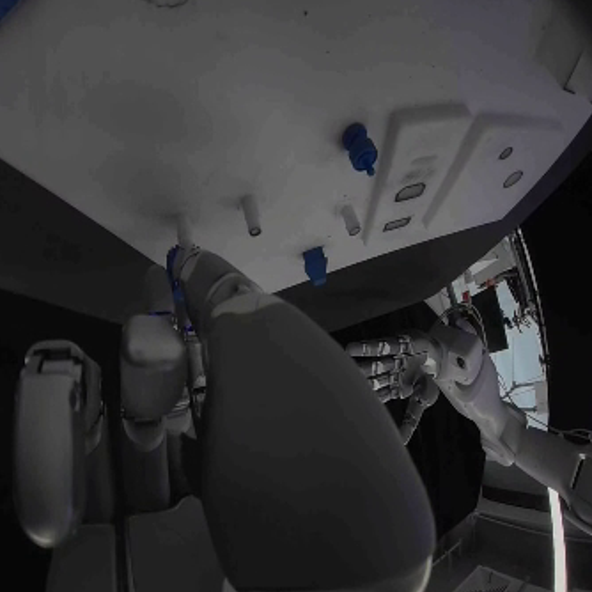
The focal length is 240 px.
(1) How far back from the lens is the thin white peg at (250, 211), in centimetres? Answer in JSON.
Solution: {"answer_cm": 14}
(2) The spot at (107, 264) is how far from the camera, in centimetres? Answer in JSON.
Solution: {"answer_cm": 13}
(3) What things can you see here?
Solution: Two robot hands, a pale panel with pegs, some blue parts and a bright strip of light.
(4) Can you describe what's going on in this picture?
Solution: A robot hand is reaching up to a pale board with pegs and blue pieces on it, while another robot hand hangs nearby in a dim space.
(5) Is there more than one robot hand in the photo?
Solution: Yes, there are two.
(6) So how far is the thin white peg at (250, 211) from the spot at (107, 264), in centimetres? Answer in JSON.
Solution: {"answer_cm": 11}
